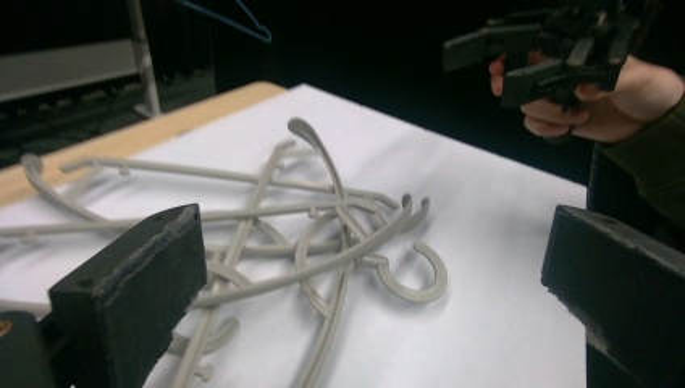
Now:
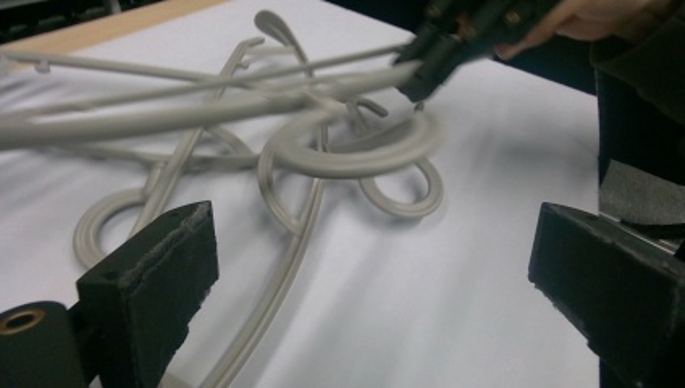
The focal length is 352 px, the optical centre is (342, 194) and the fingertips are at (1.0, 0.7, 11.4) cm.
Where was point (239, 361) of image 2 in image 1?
out of view
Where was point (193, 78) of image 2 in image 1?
[238, 178]
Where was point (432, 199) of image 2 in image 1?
[438, 284]
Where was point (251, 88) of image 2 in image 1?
[286, 186]
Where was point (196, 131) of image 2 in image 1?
[246, 228]
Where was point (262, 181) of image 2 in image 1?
[298, 268]
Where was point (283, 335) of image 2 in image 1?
out of view
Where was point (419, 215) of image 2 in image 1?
[429, 300]
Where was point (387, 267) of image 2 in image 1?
[403, 348]
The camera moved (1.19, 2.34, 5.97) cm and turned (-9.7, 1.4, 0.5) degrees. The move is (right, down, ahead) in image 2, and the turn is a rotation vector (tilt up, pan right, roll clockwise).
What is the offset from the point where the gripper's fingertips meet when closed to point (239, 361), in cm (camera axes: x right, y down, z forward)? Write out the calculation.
Same point in image 1: out of view, so can't triangulate
Estimated depth ≈ 18.0 cm
Right of the camera = (x - centre x) × depth / focal length = (239 - 342) × 18.0 / 352 = -5.3 cm
Down from the camera = (y - centre y) × depth / focal length = (361 - 194) × 18.0 / 352 = 8.5 cm
Offset = (right, down, depth) - fingertips = (-5.3, 8.5, 18.0) - (1.0, 0.7, 11.4) = (-6.3, 7.8, 6.6) cm
Would closing now pinch that exact spot? no
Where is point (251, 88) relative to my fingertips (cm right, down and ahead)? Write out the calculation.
Same point in image 1: (286, 186)
Lens distortion: small
Without the rotation = (286, 186) rotated by (9.7, -1.4, -0.5) degrees = (276, 126)
Disparity in y = 126 - 88 = 38 px
Pixels from centre = 126 - 194 = -68 px
Depth = (focal length × move down - pixels from centre × move ahead) / disparity = (352 × 2.34 - (-68) × 5.97) / 38 = (823.68 - (-405.96)) / 38 = 1229.64 / 38 = 32.4 cm
Right of the camera = (x - centre x) × depth / focal length = (251 - 342) × 32.4 / 352 = -8.4 cm
Down from the camera = (y - centre y) × depth / focal length = (88 - 194) × 32.4 / 352 = -9.8 cm
Offset = (right, down, depth) - fingertips = (-8.4, -9.8, 32.4) - (1.0, 0.7, 11.4) = (-9.4, -10.5, 21.0) cm
Would closing now pinch that exact spot? no
